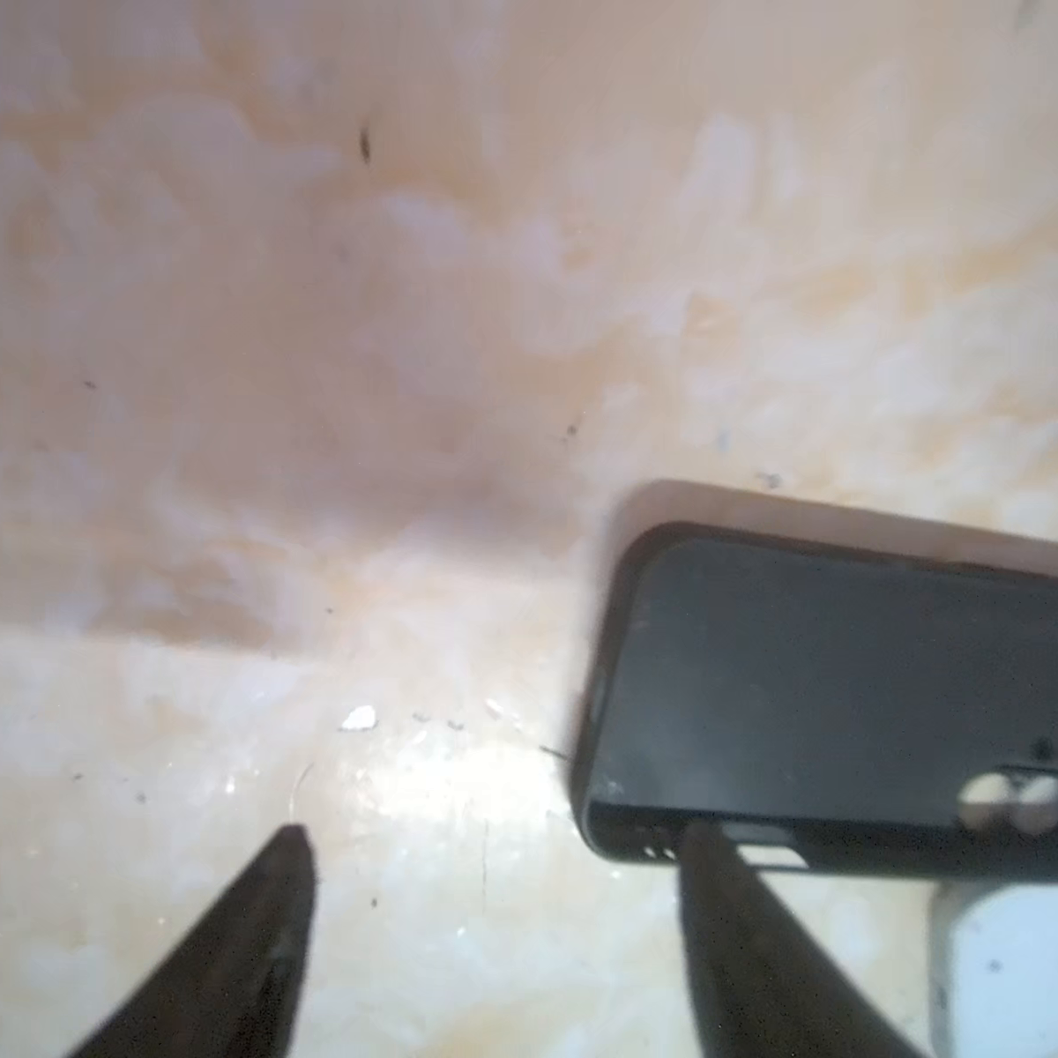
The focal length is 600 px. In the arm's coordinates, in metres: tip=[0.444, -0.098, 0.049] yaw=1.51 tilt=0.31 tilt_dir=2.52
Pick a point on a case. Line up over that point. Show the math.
Case: at (873, 697)
Where the gripper would land: (461, 739)
Offset right in the image ≈ 0.096 m
Offset up in the image ≈ 0.004 m
Image right, in the arm's axes = (cos(yaw), sin(yaw)) = (cos(1.51), sin(1.51)) = (0.061, 0.998)
Image up, in the arm's axes = (-sin(yaw), cos(yaw)) = (-0.998, 0.061)
Move = offset right · image right + offset up · image up = 0.096 · (0.061, 0.998) + 0.004 · (-0.998, 0.061) = (0.002, 0.096) m
Goal = tip + move = (0.444, -0.098) + (0.002, 0.096) = (0.446, -0.002) m
Length of the move = √(0.002² + 0.096²) = 0.096 m
Already lined up (within 0.02 m)? 0.096 ≥ 0.02, so no
